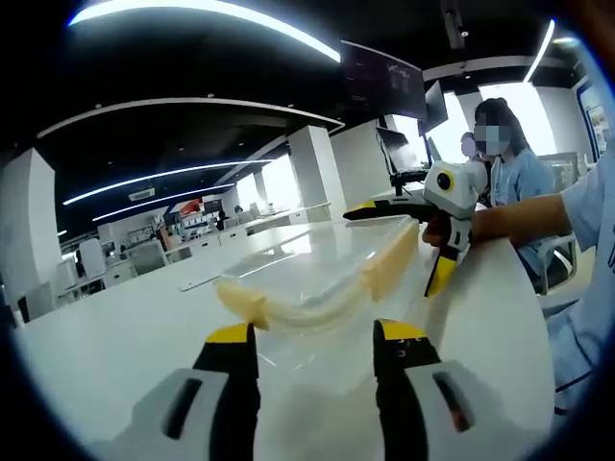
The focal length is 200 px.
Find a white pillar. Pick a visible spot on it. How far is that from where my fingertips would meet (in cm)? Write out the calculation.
Where the fingertips would meet: pixel (309, 308), depth: about 12.4 cm
White pillar: pixel (312, 158), depth: about 430.4 cm
Forward = object depth - fingertip depth = 430.4 - 12.4 = 418.0 cm
Right of the fingertips: about -0.2 cm
Down from the fingertips: about -163.4 cm
Straight-line distance = sqrt(forward^2 + right^2 + down^2) = sqrt(418.0^2 + (-0.2)^2 + (-163.4)^2) = 448.8 cm
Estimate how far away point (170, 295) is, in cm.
36.9
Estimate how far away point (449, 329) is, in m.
0.12
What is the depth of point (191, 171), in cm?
485.9
